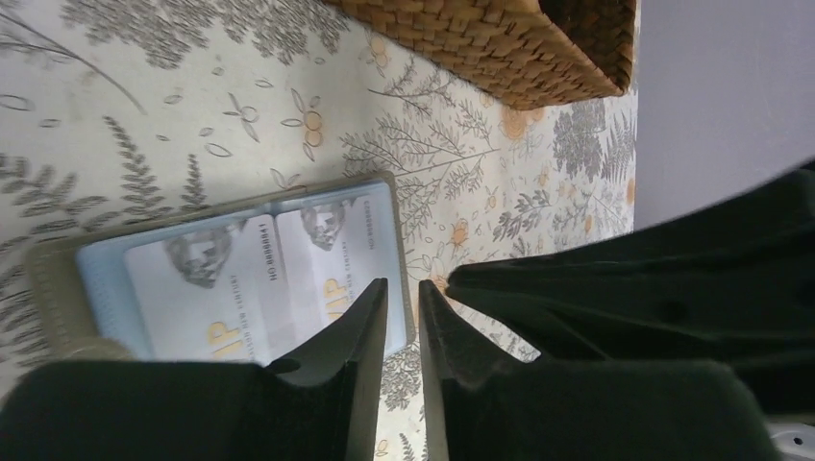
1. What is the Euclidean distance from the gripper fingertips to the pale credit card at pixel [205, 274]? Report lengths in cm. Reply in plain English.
7.5 cm from the fingertips.
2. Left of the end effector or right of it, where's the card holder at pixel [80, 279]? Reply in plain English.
It's left for the card holder at pixel [80, 279].
